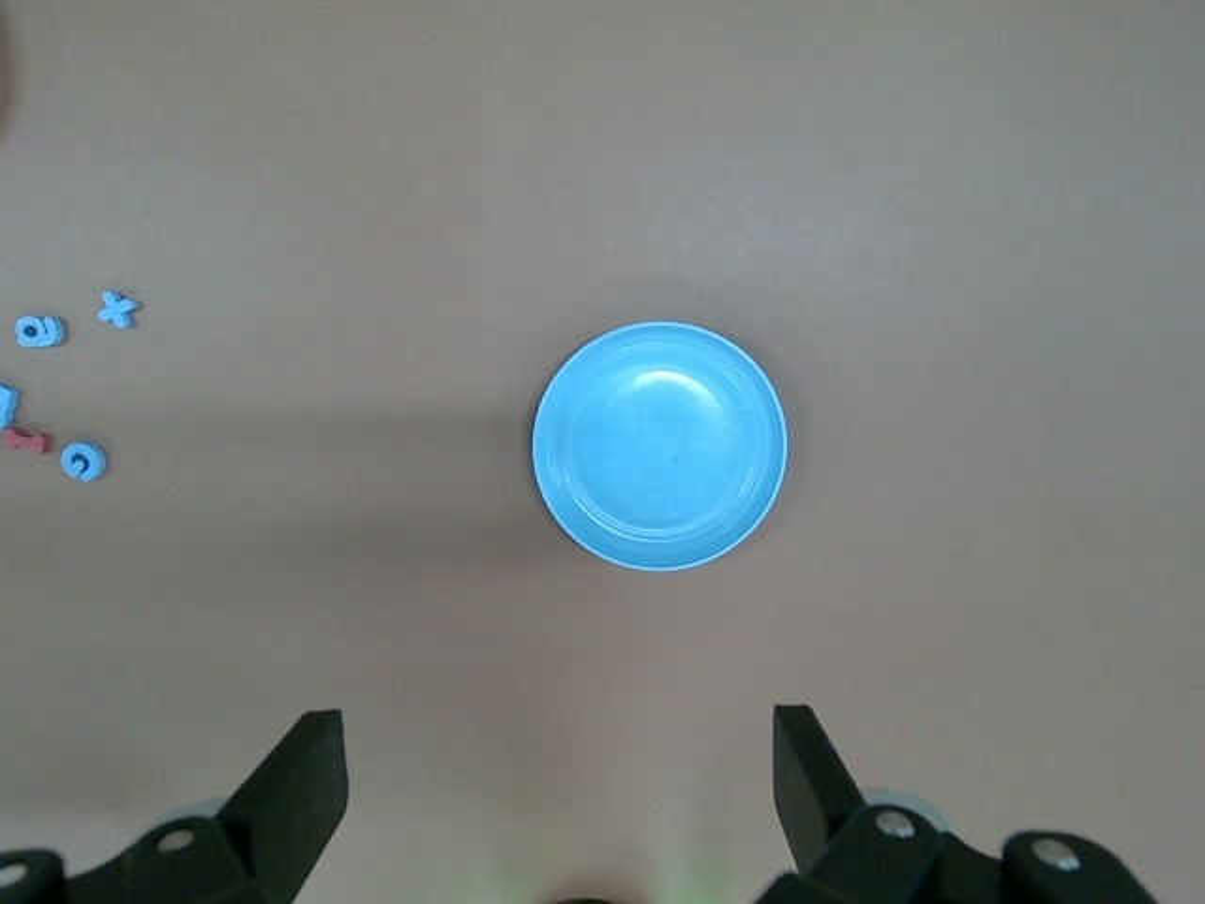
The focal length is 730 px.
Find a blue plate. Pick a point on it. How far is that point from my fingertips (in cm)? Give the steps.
Where the fingertips would meet: at (558, 720), depth ≈ 16.4 cm
Blue plate: at (659, 443), depth ≈ 58.7 cm
Forward = object depth - fingertip depth = 58.7 - 16.4 = 42.3 cm
Right of the fingertips ≈ 5.3 cm
Down from the fingertips ≈ -6.9 cm
Total distance = sqrt(forward^2 + right^2 + down^2) = sqrt(42.3^2 + 5.3^2 + (-6.9)^2) = 43.2 cm
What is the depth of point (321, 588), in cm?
62.5
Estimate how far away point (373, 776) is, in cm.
66.0
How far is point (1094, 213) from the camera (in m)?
0.546
